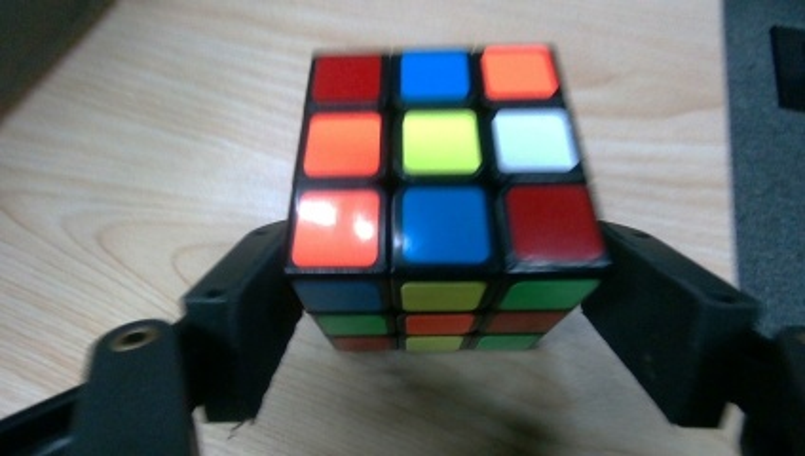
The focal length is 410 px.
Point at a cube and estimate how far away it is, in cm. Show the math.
Pixel: (441, 190)
Edge pixels: (293, 201), (587, 195)
Size in the image = √((587 − 293)² + (201 − 195)²) = 294 px
Real size ≈ 5.0 cm
Distance = focal length × real size ÷ size in the image = 410 × 5.0 ÷ 294 = 7.0 cm
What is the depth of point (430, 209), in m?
0.07
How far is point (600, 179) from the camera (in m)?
0.14
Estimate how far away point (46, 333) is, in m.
0.12
